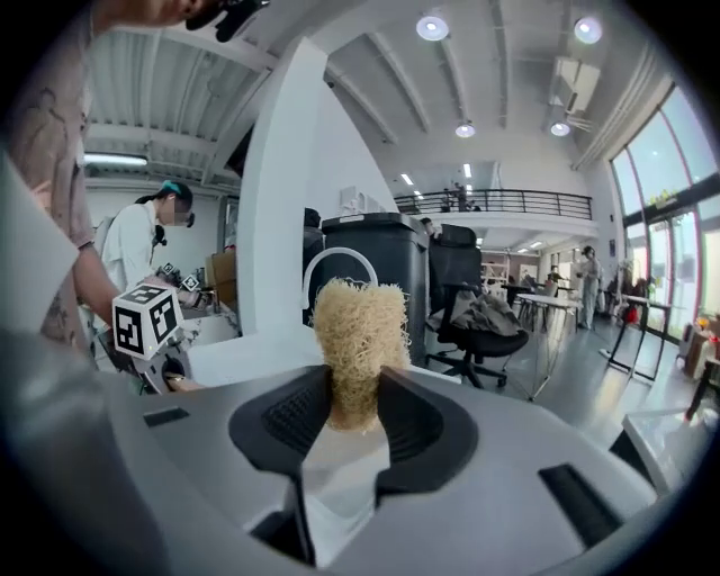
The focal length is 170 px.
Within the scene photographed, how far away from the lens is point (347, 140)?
7.097 feet

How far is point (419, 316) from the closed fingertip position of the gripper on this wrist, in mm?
838

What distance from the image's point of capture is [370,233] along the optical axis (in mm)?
780

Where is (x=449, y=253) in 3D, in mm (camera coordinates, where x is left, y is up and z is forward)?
(-684, 237, 1181)

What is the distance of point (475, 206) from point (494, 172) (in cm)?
140.0

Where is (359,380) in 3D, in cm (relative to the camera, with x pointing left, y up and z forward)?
(0.0, -5.8, 9.5)

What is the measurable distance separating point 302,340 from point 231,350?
27.0cm

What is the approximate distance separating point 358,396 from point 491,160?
697.0 cm

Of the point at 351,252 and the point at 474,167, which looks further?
the point at 474,167

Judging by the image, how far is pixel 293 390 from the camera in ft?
0.23

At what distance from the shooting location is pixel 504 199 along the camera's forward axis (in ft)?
13.46

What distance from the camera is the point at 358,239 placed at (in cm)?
81.6

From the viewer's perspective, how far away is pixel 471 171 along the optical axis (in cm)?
447.9

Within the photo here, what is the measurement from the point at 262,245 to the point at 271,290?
19.2cm

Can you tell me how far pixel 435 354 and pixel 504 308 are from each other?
0.58m

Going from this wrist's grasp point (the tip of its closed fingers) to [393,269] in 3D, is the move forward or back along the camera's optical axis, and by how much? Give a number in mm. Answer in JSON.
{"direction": "forward", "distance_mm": 654}

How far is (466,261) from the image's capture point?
1.19 meters

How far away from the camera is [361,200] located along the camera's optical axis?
89.22 inches

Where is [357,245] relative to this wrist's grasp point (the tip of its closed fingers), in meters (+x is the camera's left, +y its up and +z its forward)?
(0.001, 0.247, 0.718)

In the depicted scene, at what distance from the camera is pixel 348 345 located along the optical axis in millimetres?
95

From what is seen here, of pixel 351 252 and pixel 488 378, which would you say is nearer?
pixel 351 252

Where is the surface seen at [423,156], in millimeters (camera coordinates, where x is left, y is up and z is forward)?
(-2217, 4390, 4793)

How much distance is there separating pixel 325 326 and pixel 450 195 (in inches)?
261.90

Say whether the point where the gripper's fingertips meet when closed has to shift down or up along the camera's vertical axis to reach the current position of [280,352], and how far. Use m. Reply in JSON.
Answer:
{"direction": "down", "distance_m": 0.219}

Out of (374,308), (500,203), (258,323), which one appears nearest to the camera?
(374,308)

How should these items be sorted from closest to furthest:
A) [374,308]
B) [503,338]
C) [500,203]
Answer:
[374,308] → [503,338] → [500,203]

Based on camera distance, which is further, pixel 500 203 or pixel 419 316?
pixel 500 203
